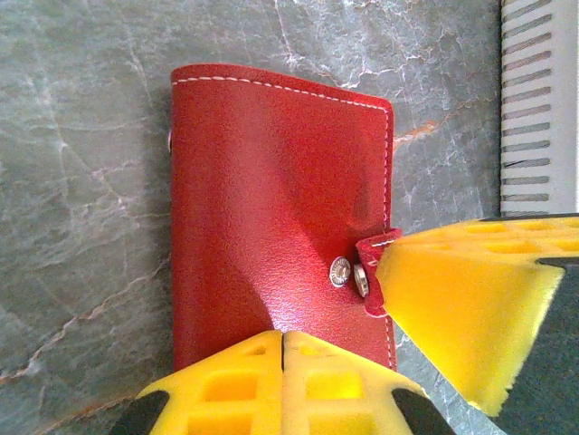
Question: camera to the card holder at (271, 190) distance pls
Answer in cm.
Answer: Roughly 8.8 cm from the viewpoint.

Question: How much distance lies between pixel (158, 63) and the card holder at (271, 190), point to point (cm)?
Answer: The distance is about 4.3 cm.

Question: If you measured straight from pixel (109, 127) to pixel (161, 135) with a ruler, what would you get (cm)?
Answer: That's roughly 1.2 cm.

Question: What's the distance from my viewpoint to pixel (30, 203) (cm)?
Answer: About 7.4 cm.

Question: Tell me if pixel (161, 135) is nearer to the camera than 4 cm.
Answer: no

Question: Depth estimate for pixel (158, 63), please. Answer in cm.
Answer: The camera is 9.0 cm from pixel (158, 63).

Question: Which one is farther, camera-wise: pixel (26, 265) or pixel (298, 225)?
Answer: Pixel (298, 225), it's more distant.

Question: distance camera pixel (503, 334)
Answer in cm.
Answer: Maybe 7.0 cm.

